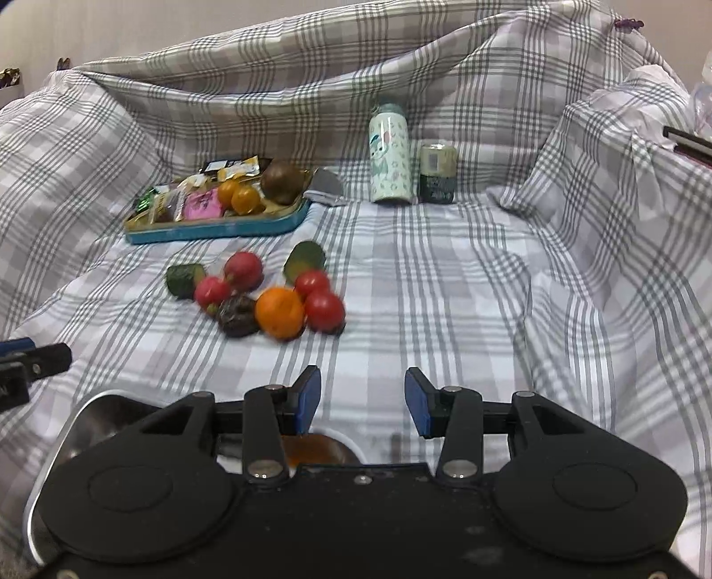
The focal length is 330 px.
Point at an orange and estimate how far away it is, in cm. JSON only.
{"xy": [278, 308], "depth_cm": 26.5}
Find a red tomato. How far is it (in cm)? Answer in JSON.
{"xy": [325, 310], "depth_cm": 27.3}
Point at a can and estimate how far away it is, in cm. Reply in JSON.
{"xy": [438, 159], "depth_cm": 46.6}
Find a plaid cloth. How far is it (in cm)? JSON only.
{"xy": [488, 314], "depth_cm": 29.7}
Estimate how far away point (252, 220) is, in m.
0.40
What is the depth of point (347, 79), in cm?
45.0
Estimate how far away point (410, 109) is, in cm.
50.1
